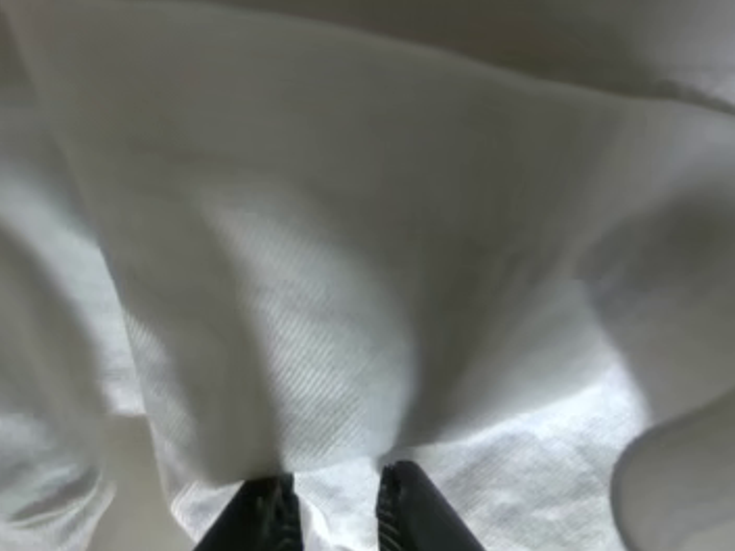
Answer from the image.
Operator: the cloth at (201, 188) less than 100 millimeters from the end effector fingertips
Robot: Yes
